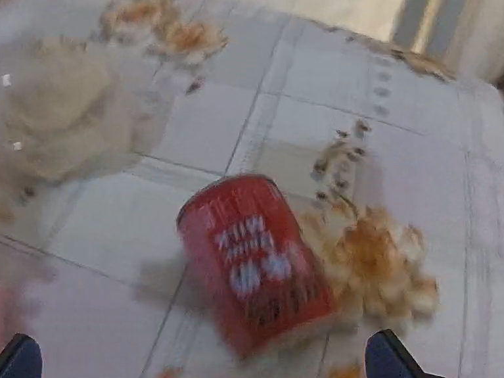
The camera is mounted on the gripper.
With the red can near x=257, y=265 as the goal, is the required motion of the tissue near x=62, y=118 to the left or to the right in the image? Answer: right
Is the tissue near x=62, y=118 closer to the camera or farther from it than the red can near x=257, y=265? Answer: farther
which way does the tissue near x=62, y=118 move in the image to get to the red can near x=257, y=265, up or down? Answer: down
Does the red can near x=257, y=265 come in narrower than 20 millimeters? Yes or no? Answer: no
